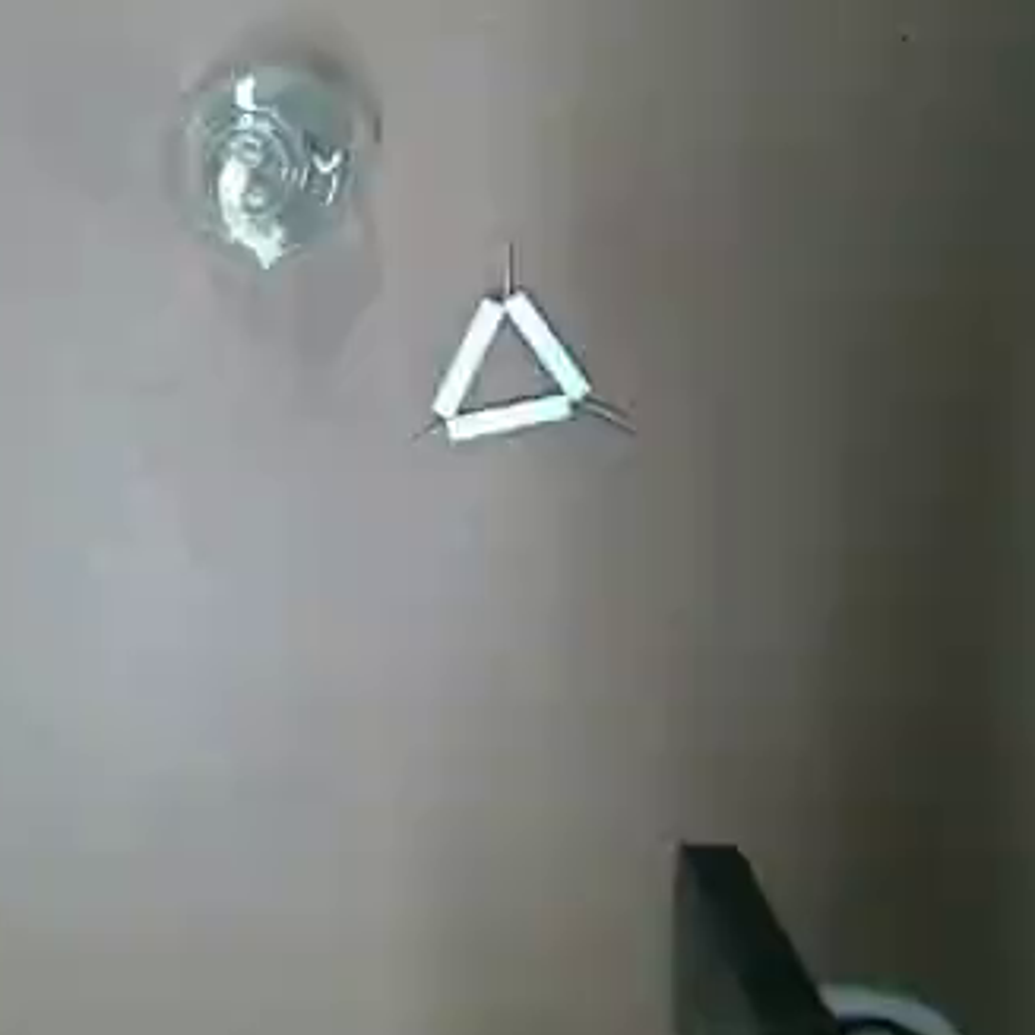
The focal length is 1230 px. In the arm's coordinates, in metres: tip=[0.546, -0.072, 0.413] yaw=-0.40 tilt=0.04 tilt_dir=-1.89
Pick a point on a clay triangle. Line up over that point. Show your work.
Clay triangle: pixel (501, 371)
Going straight down, the gripper lands at: (382, 420)
Error right in the image ~ 0.055 m
Error up in the image ~ 0.022 m
Image right, in the arm's axes = (cos(yaw), sin(yaw)) = (cos(-0.40), sin(-0.40)) = (0.921, -0.389)
Image up, in the arm's axes = (-sin(yaw), cos(yaw)) = (0.389, 0.921)
Move = error right * image right + error up * image up = 0.055 * (0.921, -0.389) + 0.022 * (0.389, 0.921) = (0.059, -0.001) m
New position = tip + move = (0.546, -0.072) + (0.059, -0.001) = (0.605, -0.073) m
Distance to move = sqrt(0.059**2 + (-0.001)**2) = 0.059 m
Lined up to begin with (within 0.02 m)? 0.059 >= 0.02, so no
